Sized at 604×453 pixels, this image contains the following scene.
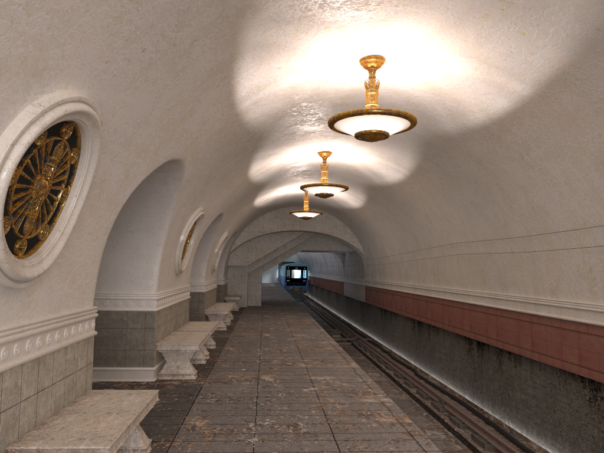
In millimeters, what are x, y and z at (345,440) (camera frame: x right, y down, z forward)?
(407, 2009, 4914)

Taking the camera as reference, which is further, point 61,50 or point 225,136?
point 225,136

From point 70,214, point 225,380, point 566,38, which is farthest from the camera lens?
point 225,380

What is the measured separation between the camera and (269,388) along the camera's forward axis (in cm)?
700

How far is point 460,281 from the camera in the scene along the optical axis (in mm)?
10810

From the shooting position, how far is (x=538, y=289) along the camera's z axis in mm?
7736

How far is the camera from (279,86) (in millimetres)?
6254

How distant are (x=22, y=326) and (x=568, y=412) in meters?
6.86

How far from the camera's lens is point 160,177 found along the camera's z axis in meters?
6.75

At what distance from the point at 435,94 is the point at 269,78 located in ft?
7.37

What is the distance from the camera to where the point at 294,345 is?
10969 mm

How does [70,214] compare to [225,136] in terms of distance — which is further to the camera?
[225,136]

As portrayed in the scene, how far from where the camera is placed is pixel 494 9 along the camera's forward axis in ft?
15.2

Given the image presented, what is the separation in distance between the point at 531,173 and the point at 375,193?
6624 millimetres

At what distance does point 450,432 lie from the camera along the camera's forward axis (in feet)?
29.2

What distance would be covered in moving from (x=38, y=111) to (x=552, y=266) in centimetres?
677

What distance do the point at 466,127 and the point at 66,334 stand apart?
18.5ft

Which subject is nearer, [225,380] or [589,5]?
[589,5]

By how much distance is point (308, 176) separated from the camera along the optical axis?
1356 centimetres

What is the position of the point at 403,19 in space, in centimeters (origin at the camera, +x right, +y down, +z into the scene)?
(98, -200, 505)

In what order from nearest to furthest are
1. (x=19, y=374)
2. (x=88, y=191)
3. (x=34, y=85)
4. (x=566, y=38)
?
(x=34, y=85), (x=19, y=374), (x=88, y=191), (x=566, y=38)

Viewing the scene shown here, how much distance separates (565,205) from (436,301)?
614 cm

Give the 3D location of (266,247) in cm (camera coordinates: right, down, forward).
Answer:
(-141, 84, 2101)
